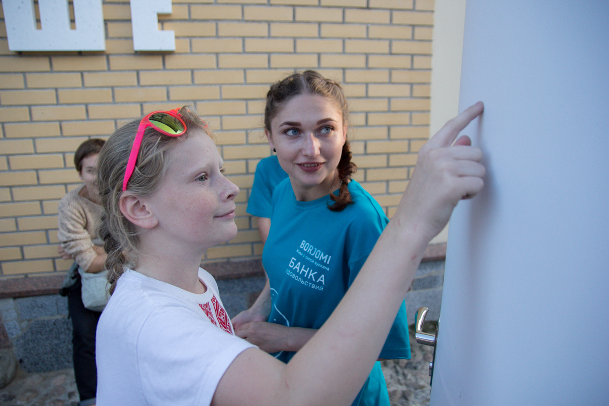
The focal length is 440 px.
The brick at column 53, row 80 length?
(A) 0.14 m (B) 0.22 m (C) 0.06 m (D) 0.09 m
(B) 0.22 m

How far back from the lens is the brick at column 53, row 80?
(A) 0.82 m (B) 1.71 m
(B) 1.71 m

